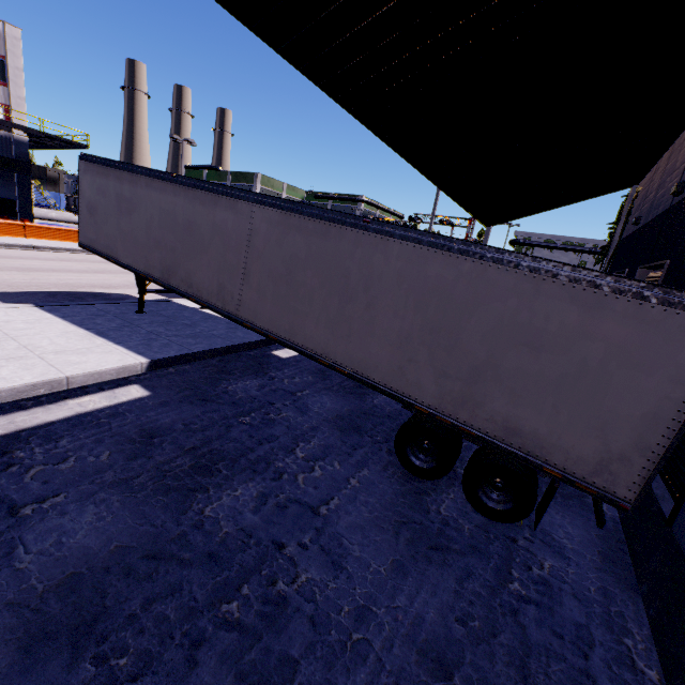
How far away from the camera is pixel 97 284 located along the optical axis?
572 inches

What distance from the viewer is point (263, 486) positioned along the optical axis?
16.8 feet

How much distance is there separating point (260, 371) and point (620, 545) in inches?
310

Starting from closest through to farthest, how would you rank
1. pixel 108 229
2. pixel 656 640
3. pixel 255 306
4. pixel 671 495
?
pixel 656 640 → pixel 671 495 → pixel 255 306 → pixel 108 229

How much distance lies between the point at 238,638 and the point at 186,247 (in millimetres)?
7844

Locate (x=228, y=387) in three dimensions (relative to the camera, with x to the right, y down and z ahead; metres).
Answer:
(-2.56, 1.02, 7.71)

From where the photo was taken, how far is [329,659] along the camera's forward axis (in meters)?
3.22

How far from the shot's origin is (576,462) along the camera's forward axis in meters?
4.75

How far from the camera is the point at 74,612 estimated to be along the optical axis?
313 cm

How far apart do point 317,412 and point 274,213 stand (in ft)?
14.0

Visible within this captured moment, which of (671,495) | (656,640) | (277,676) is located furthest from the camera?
(671,495)

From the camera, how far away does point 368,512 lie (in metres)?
5.10

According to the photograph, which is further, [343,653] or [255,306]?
[255,306]

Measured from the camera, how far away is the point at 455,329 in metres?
5.35

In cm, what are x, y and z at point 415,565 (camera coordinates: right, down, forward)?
(94, 287, 440)

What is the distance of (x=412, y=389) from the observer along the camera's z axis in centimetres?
587

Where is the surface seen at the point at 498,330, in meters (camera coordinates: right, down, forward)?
(2.29, -0.18, 5.04)

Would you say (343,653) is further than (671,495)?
No

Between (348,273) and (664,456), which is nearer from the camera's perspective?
(664,456)

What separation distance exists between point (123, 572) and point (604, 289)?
6.40m

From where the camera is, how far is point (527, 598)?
4.30m

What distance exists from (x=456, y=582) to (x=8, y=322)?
10.3m

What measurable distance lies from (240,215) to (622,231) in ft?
54.5
